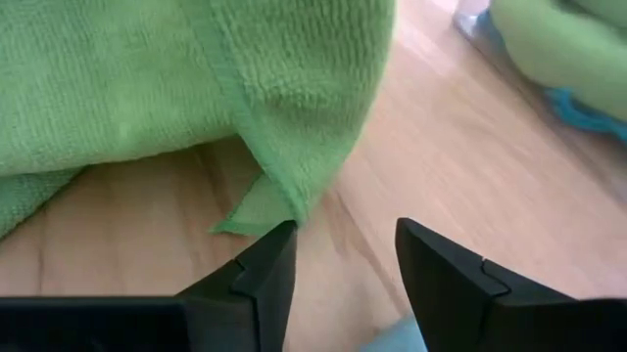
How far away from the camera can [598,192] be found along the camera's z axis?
181mm

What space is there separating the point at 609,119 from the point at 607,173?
3.4cm

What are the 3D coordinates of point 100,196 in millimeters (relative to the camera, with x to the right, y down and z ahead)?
(-95, 8, 139)

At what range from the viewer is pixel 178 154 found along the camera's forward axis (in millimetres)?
157

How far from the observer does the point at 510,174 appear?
0.181 metres

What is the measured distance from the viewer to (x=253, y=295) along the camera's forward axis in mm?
59

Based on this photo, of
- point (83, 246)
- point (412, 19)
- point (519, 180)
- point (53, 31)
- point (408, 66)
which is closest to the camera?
point (53, 31)

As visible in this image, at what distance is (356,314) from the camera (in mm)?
122

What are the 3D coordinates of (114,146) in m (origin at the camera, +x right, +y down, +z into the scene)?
(-0.073, -0.011, 0.115)

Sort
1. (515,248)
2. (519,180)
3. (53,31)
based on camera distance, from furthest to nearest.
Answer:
(519,180) > (515,248) > (53,31)

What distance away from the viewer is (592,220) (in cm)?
16.7

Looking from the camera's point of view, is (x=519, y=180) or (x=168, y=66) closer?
(x=168, y=66)

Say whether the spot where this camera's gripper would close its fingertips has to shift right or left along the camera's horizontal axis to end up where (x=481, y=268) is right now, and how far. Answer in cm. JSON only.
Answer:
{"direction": "right", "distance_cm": 2.6}

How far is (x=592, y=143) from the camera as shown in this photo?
0.197 metres

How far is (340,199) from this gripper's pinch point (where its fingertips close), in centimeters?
4.6

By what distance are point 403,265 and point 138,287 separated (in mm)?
96

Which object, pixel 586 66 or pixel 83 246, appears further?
pixel 586 66

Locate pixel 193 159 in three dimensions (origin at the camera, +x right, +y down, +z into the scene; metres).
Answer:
(-0.060, -0.009, 0.157)

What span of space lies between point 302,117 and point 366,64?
2.8cm

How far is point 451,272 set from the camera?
0.233ft

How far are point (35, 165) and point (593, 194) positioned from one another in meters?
0.268

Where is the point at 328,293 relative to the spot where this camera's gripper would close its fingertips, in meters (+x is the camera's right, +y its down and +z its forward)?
(-0.005, 0.028, 0.016)

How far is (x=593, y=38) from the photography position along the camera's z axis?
7.37 inches

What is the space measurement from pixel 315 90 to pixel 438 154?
0.106 meters

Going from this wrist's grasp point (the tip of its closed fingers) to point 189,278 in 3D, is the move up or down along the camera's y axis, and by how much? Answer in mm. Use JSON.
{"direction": "down", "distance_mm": 21}

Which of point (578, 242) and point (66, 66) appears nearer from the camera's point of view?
point (66, 66)

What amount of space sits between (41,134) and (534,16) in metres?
0.283
